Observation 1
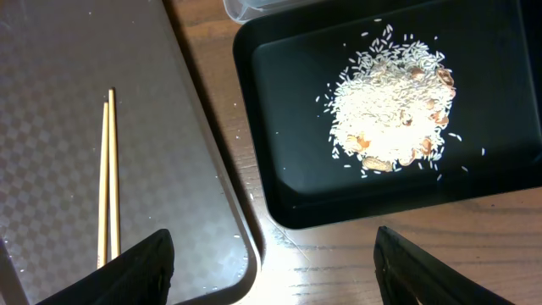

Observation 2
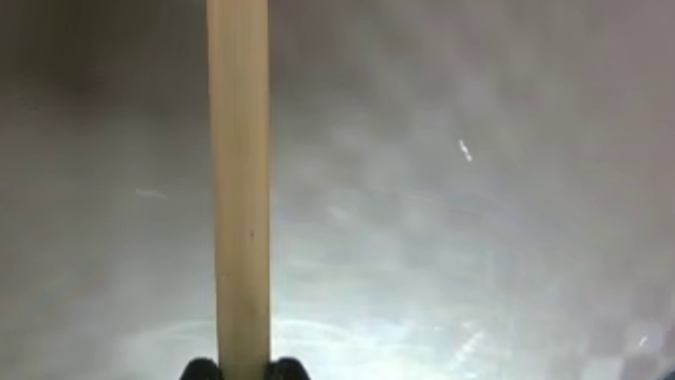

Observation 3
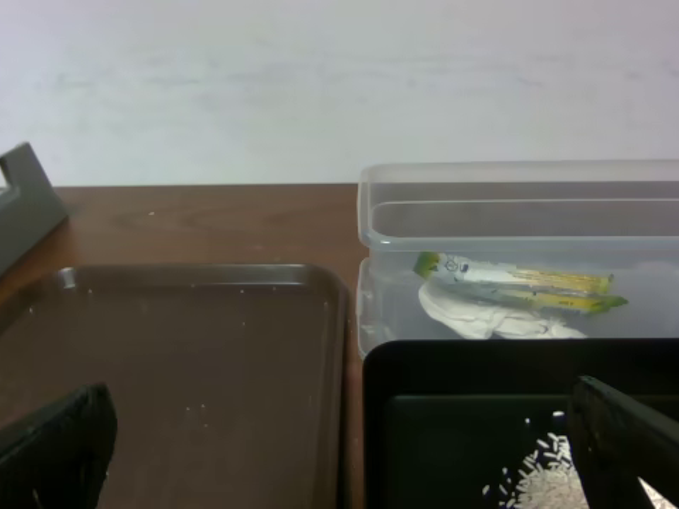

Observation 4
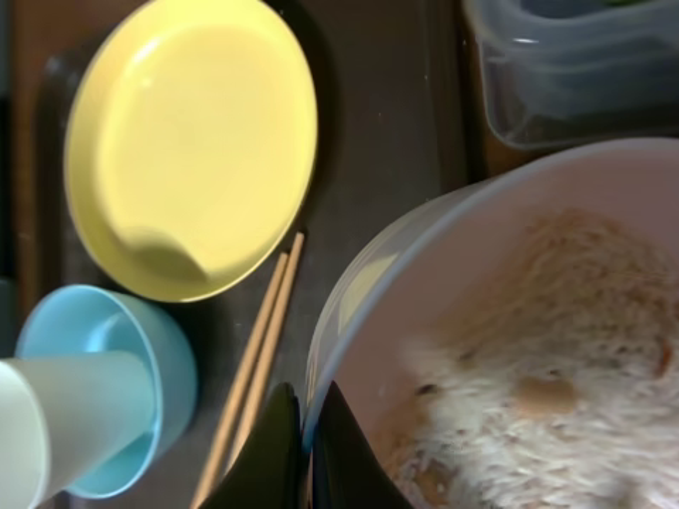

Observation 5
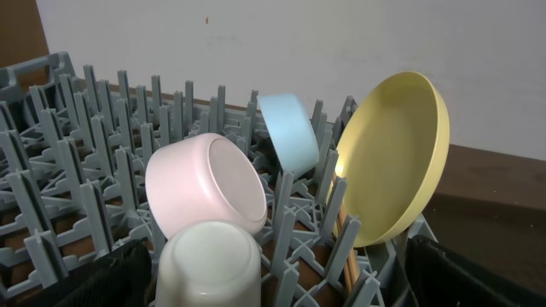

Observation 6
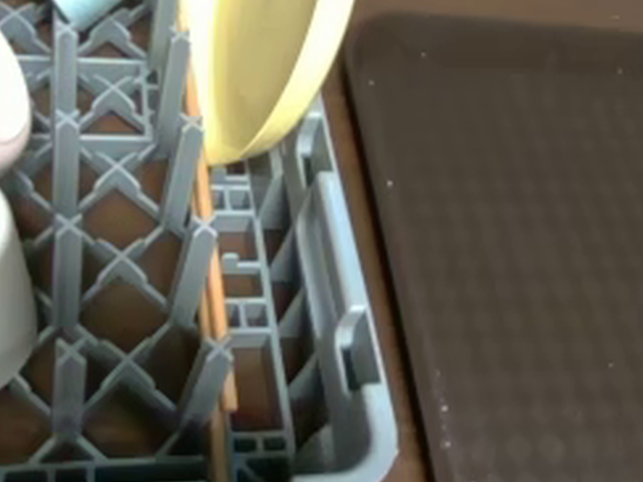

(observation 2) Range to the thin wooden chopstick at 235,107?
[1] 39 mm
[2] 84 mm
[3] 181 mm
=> [2]
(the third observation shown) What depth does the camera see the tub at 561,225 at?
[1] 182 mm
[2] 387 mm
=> [2]
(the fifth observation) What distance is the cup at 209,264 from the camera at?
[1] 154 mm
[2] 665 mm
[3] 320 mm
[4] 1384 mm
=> [1]
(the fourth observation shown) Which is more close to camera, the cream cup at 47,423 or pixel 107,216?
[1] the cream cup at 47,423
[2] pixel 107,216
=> [1]
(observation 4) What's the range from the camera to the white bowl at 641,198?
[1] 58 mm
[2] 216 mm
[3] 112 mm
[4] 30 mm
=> [3]
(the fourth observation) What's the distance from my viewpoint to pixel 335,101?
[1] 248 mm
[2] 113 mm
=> [1]
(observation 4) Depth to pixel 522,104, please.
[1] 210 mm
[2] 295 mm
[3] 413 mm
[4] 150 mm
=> [1]
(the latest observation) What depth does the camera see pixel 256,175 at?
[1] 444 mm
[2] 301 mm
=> [1]
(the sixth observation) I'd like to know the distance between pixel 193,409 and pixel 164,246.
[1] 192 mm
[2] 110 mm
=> [2]
